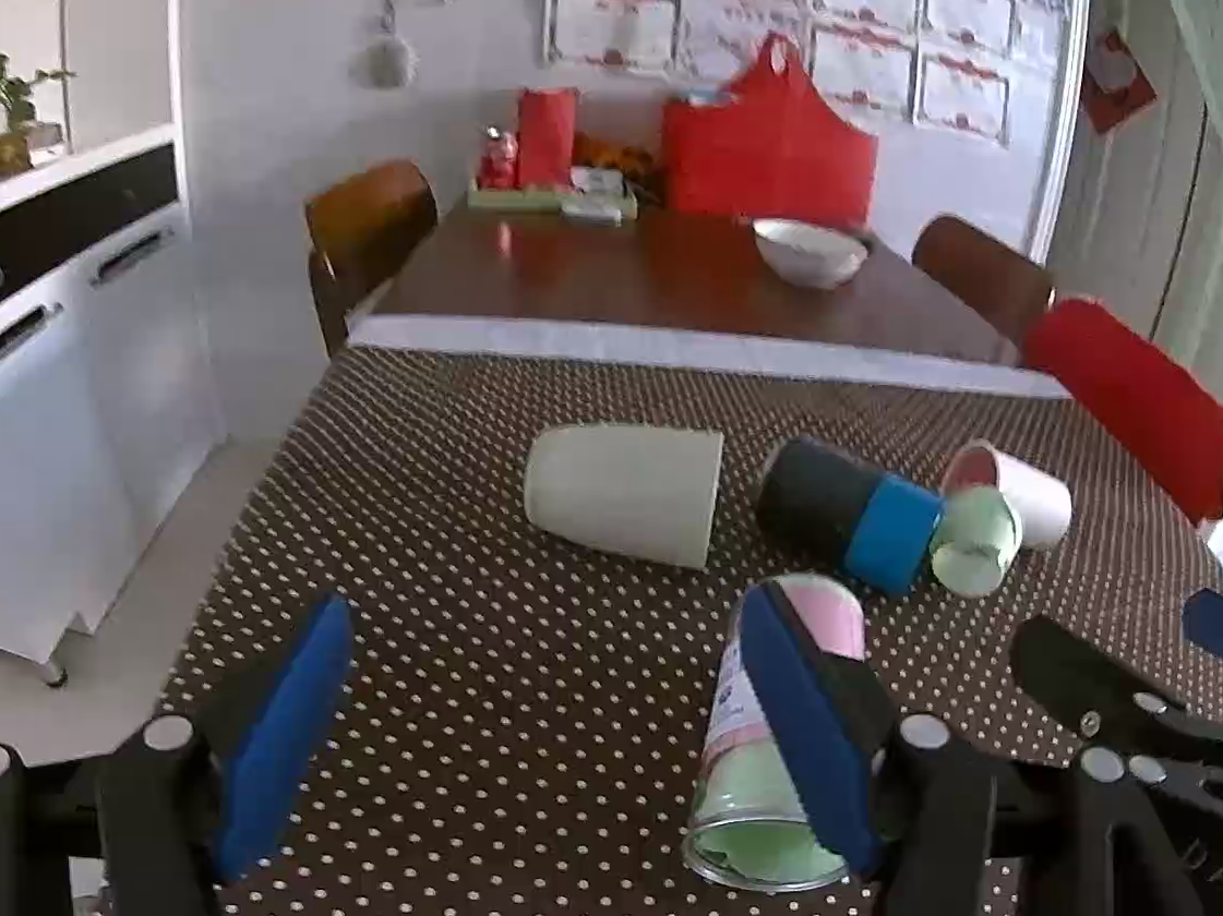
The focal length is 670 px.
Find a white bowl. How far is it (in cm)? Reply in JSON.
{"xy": [817, 257], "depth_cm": 85.9}
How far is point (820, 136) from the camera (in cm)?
111.9
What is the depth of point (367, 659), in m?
0.33
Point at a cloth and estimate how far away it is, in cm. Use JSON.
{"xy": [478, 893], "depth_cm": 22.2}
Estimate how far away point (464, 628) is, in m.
0.35
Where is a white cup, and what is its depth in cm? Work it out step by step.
Position in the image: (630, 489)
Edge pixels: (526, 474), (715, 501)
Size in the image = sqrt((715 - 526)^2 + (501 - 474)^2) = 191 px
Actual size ≈ 10.8 cm
Distance = focal length * actual size / size in the image = 670 * 10.8 / 191 = 37.9 cm
